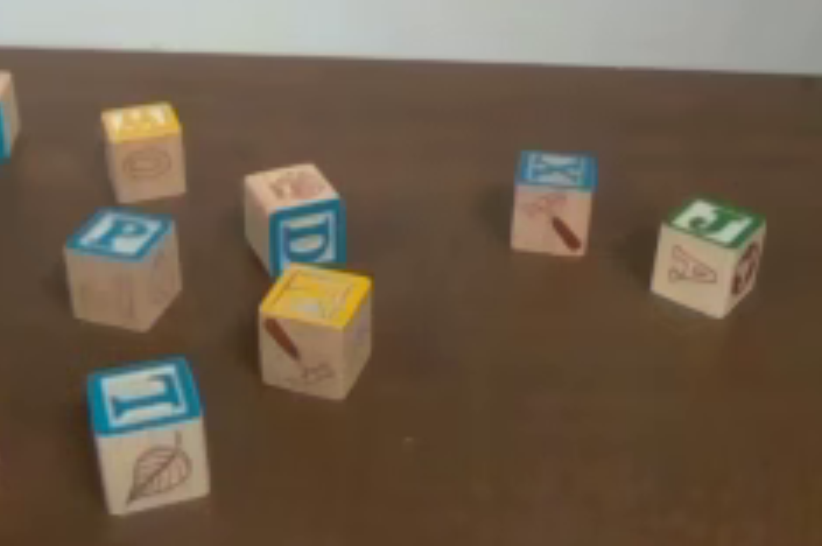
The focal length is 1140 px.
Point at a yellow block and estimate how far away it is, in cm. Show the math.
Position in the image: (320, 295)
Edge pixels: (275, 288), (361, 304)
Size in the image = √((361 − 275)² + (304 − 288)²) = 87 px
Physical size ≈ 2.9 cm
Depth = focal length × physical size ÷ size in the image = 1140 × 2.9 ÷ 87 = 38.0 cm
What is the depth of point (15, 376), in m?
0.386
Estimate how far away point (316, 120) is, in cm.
56.4
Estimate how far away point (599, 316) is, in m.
0.424
